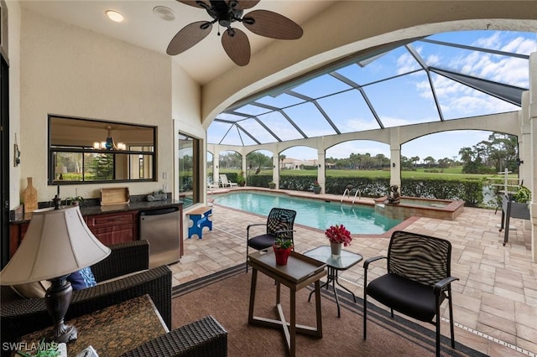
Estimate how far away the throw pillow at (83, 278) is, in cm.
161.8
